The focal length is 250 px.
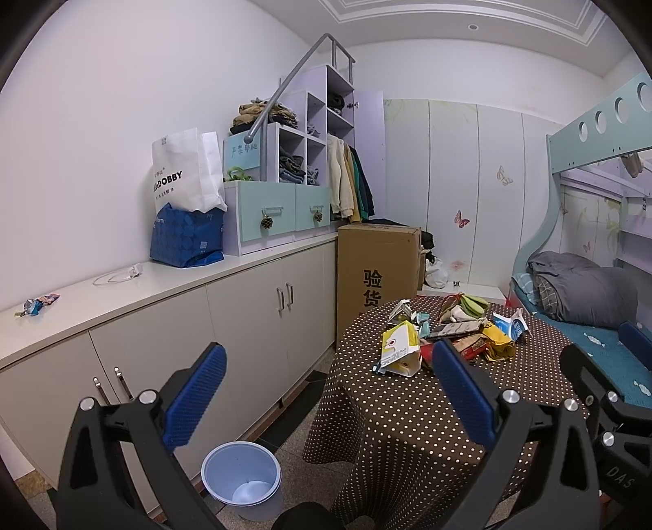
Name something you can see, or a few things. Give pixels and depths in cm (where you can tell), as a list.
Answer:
- cardboard box (377, 268): 136.0 cm
- table (408, 416): 28.2 cm
- small wrapper (38, 303)
- long white cabinet (183, 325): 61.0 cm
- pale blue bin (243, 478): 64.6 cm
- blue bag (187, 238): 76.2 cm

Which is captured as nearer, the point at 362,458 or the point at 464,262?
the point at 362,458

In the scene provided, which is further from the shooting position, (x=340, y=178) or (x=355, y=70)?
(x=355, y=70)

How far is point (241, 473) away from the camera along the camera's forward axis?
648 millimetres

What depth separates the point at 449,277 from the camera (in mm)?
1834

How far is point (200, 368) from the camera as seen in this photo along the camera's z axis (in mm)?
83

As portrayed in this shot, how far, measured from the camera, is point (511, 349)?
1.180ft

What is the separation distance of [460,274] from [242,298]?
1.661m

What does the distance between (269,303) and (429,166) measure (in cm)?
157.9

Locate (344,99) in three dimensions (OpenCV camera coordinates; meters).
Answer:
(0.143, -1.461, 1.745)

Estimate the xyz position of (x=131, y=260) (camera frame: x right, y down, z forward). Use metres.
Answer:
(-0.819, -0.051, 0.808)

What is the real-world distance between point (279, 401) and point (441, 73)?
2.594 metres

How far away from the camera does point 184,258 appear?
2.531 ft

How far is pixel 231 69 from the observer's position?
102.9cm

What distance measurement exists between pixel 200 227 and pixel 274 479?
36.13 inches

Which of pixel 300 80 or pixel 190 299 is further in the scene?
pixel 300 80

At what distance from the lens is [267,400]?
1012 millimetres

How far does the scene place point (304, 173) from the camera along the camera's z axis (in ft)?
4.158
